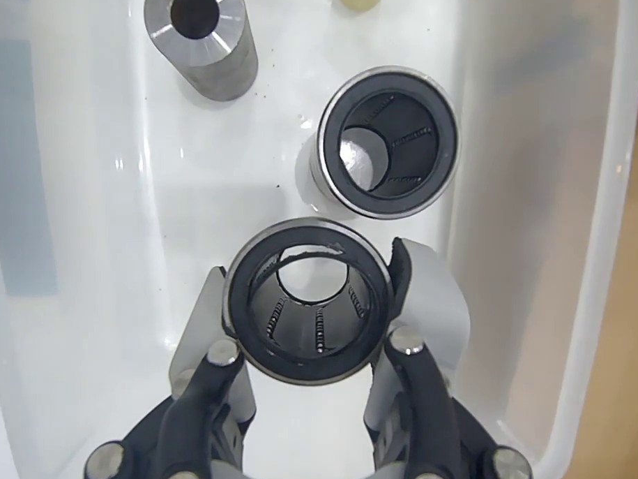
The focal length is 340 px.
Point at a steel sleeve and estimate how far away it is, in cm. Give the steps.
Location: (200, 28)
Opposite edges: (154, 43), (248, 20)
Size in pixels = √((248 − 154)² + (43 − 20)²) = 97 px
Actual size ≈ 3.6 cm
Distance from the camera = focal length × actual size ÷ size in pixels = 340 × 3.6 ÷ 97 = 12.6 cm
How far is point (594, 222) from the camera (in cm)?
10.1
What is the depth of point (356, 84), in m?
0.115
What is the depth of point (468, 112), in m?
0.179
